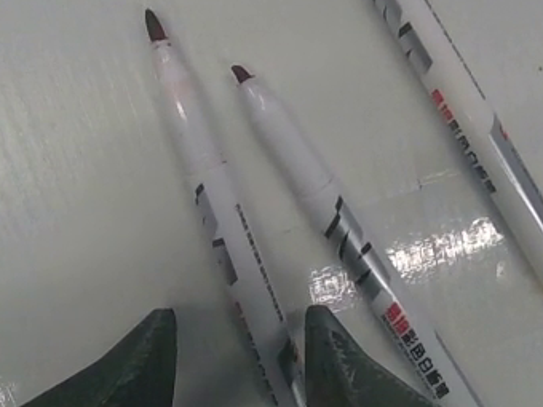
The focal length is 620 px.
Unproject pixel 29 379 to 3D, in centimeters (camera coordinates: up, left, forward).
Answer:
(-4.2, 5.8, 14.8)

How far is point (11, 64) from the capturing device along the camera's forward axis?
0.438ft

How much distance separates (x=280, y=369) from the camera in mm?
155

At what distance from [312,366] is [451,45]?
7.7cm

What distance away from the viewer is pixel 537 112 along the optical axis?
0.501 ft

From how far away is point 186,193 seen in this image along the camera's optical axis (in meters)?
0.144

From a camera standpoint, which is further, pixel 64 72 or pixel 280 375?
pixel 280 375

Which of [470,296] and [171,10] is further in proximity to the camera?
[470,296]

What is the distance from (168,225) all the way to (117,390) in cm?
5.6

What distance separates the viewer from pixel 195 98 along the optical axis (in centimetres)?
13.9

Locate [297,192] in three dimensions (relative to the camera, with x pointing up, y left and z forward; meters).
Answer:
(0.003, -0.006, 0.148)

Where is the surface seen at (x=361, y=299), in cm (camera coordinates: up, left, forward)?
(-2.4, -2.3, 15.6)

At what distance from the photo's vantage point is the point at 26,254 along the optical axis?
0.142 m

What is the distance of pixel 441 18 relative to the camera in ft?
0.475

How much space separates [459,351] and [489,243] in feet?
0.099

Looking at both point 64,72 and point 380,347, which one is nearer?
point 64,72

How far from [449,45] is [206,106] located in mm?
56

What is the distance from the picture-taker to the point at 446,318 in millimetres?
160

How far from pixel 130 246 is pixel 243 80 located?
0.046 meters

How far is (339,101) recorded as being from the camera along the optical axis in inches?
5.71

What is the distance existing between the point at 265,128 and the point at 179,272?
0.130 ft
